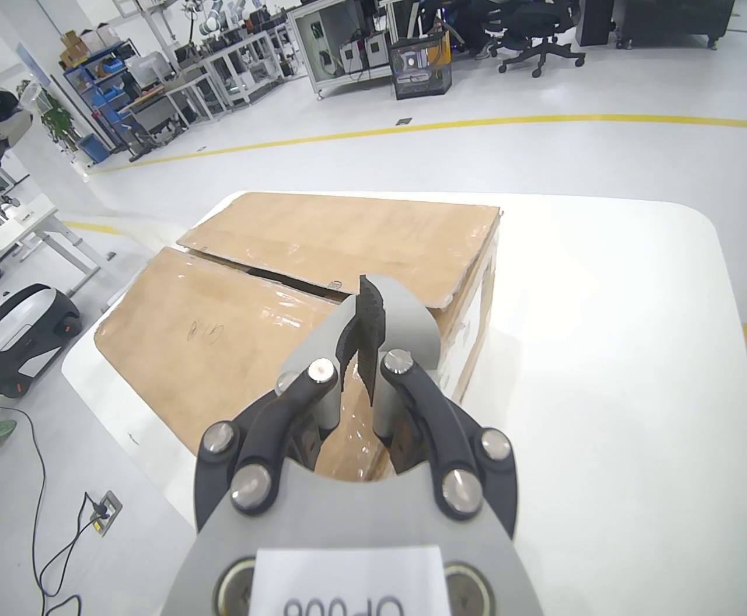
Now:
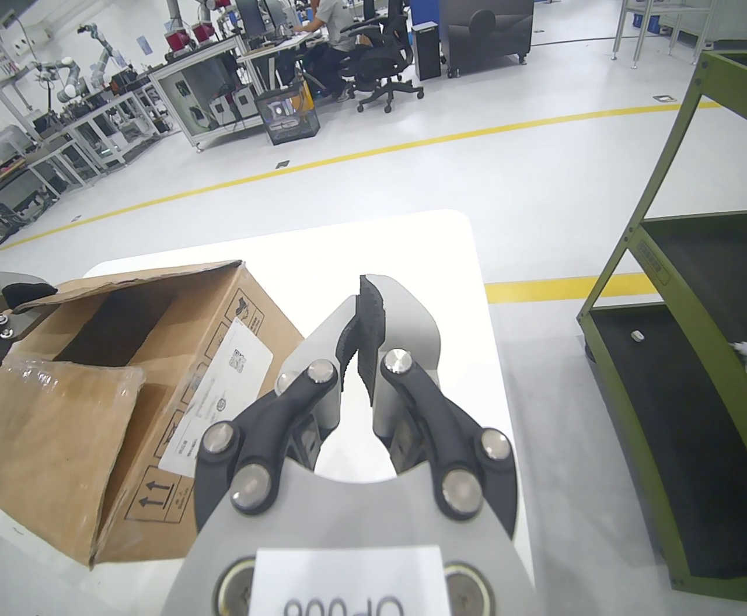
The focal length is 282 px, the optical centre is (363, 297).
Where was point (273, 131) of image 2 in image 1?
[400, 84]
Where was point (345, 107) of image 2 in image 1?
[484, 66]
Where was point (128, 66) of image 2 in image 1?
[263, 6]
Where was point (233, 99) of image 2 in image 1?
[365, 46]
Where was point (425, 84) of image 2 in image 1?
[587, 51]
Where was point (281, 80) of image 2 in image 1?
[422, 28]
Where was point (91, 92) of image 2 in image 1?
[229, 27]
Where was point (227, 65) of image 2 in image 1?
[365, 9]
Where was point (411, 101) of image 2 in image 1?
[566, 67]
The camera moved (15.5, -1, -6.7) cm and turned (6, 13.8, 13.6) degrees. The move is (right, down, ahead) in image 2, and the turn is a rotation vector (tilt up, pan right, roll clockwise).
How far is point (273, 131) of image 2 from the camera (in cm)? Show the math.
Match in image 1: (400, 84)
Lens distortion: too large to triangulate
Depth by eye ≈ 259.9 cm
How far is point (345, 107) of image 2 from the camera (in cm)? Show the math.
Match in image 1: (484, 66)
Lens distortion: too large to triangulate
Depth by eye ≈ 284.4 cm
